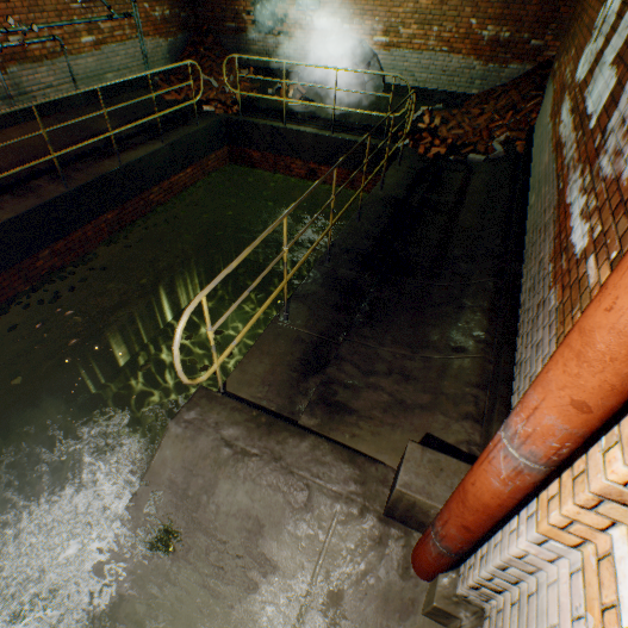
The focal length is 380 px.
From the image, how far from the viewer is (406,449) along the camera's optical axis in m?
2.45

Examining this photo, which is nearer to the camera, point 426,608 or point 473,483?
point 473,483

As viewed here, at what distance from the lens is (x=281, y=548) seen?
2.55 meters

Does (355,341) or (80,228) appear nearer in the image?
(355,341)

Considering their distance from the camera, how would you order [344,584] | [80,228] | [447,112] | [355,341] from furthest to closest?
[447,112]
[80,228]
[355,341]
[344,584]

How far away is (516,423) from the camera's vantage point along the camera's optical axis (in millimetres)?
1337

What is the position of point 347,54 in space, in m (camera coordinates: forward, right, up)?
(9.71, 0.81, 6.47)

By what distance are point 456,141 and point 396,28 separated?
3194 mm

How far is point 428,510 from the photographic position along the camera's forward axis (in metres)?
2.28

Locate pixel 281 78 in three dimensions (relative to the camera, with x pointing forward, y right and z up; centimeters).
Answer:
(1077, -93, 657)

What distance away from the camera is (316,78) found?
1042cm

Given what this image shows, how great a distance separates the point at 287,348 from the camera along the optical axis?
4.00 metres

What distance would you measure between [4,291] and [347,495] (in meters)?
6.40

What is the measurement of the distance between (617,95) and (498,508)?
3000 millimetres

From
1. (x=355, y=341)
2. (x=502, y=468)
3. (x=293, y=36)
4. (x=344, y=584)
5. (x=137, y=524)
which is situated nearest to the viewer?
(x=502, y=468)

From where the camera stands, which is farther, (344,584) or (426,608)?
(344,584)

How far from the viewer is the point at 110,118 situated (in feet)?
28.2

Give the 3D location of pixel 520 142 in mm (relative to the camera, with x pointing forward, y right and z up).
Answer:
(7467, 3885, 3236)

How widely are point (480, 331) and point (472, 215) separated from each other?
110 inches

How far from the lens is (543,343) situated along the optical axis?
2.53 metres

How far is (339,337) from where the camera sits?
4.16m

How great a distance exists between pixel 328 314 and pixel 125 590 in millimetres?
3050

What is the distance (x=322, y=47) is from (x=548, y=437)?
11.2 meters
